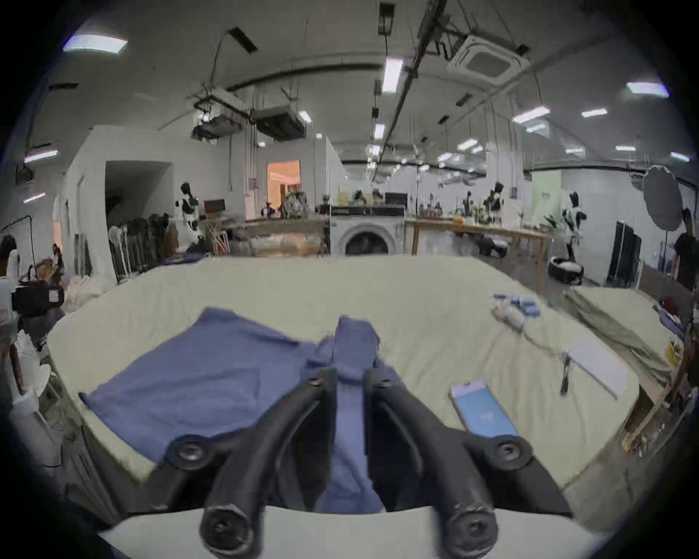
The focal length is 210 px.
Q: Checking: how far is the surface at (367, 254) from my camera right now? Give it in centimeters.
A: Maybe 170 cm.
Q: Okay, the surface at (362, 258) versus the surface at (502, 343): which one's closer to the camera?
A: Should be the surface at (502, 343).
Q: In this picture, how far from the camera is the surface at (387, 241)? Give it in centimeters.
A: Estimated at 162 cm.
Q: Measure the straight-line distance from the surface at (386, 313) to the surface at (362, 258). Give it in centimeters.
A: About 59 cm apart.
Q: Estimate how far the surface at (502, 343) lies from the surface at (528, 235) in the physical scene. Give it in centimeters.
A: About 184 cm.
Q: Okay, the surface at (528, 235) versus the surface at (505, 162): which one's closer to the camera?
A: I'd say the surface at (528, 235).
Q: The surface at (387, 241) is how far from the surface at (367, 254)? Give it in centimeters.
A: Somewhere around 20 cm.
